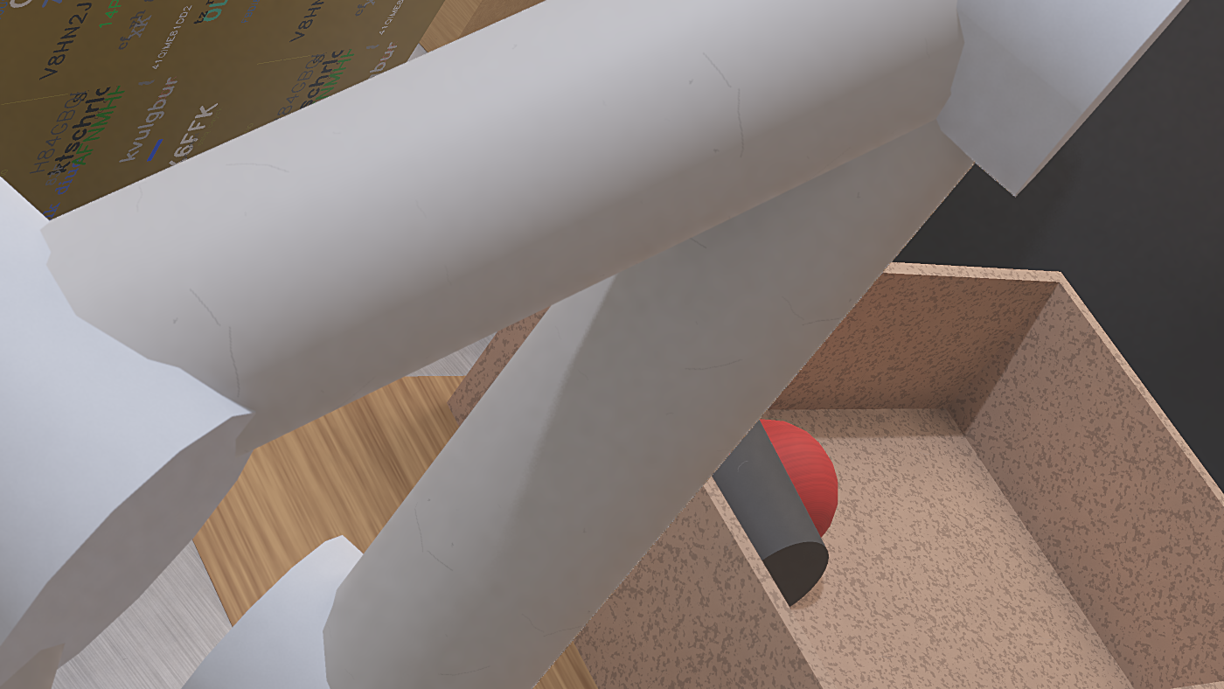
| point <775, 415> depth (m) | 1.35 |
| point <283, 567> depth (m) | 1.06 |
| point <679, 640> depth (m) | 1.07 |
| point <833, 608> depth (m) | 1.25 |
